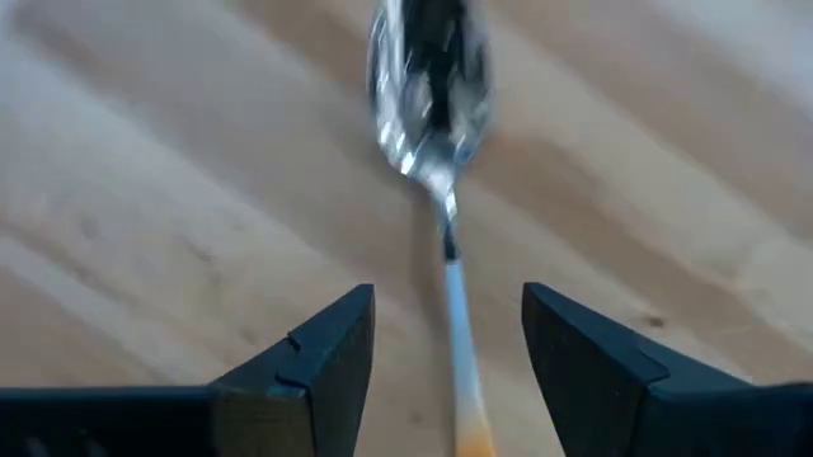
Question: In tool terms, how much left/right and up/down until the tool tip points at the spoon at column 427, row 59?
a: left: 0.7 centimetres, down: 6.0 centimetres
b: left: 0.7 centimetres, up: 6.0 centimetres
Answer: b

Question: how far ahead of the gripper tips is the spoon at column 427, row 59 along its axis
a: 18.8 centimetres
b: 9.9 centimetres
c: 5.3 centimetres
d: 2.8 centimetres
Answer: d

